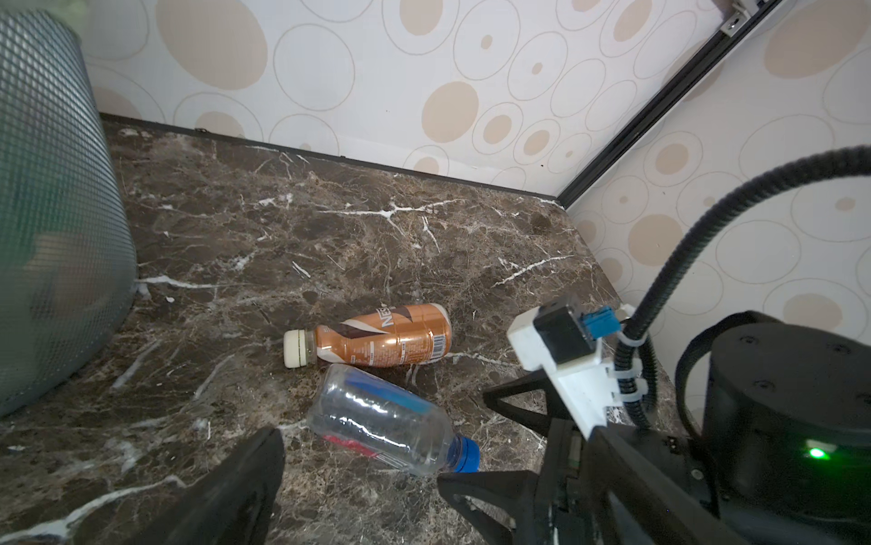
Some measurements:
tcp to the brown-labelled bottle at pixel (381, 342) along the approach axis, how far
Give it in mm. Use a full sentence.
Along the tool axis, the brown-labelled bottle at pixel (381, 342) sits beyond the tool tip by 175 millimetres.

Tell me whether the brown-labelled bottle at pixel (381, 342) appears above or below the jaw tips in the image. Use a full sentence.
In the image, the brown-labelled bottle at pixel (381, 342) is above the jaw tips.

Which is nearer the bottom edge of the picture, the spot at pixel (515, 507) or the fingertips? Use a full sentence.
The spot at pixel (515, 507) is closer to the bottom edge than the fingertips.

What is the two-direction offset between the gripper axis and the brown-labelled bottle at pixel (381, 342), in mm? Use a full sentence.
The in-plane displacement from the gripper axis to the brown-labelled bottle at pixel (381, 342) amounts to 46 millimetres to the left and 101 millimetres down.

